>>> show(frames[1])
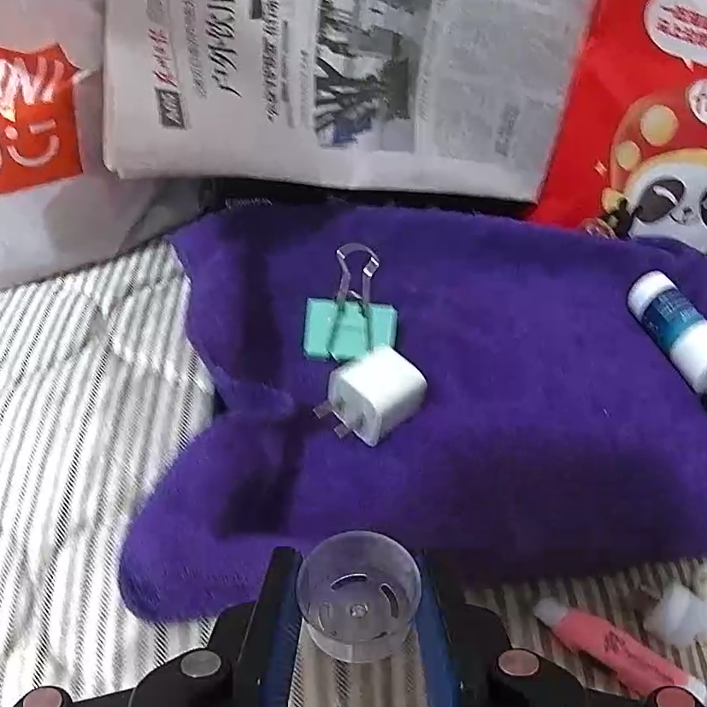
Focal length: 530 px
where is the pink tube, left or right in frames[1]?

right

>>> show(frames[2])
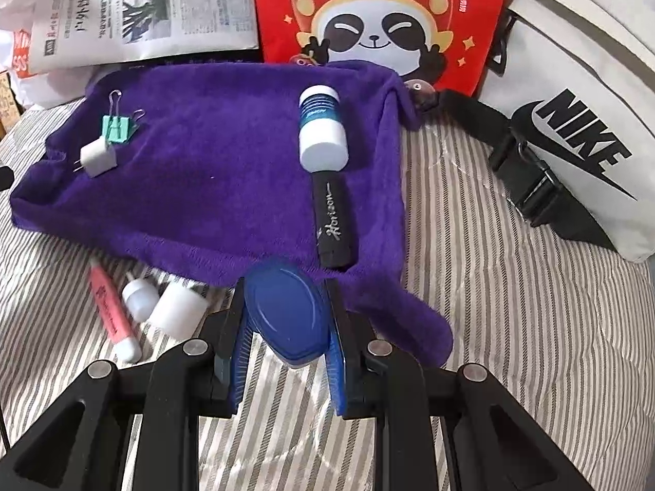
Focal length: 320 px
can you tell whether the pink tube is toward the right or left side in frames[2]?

left

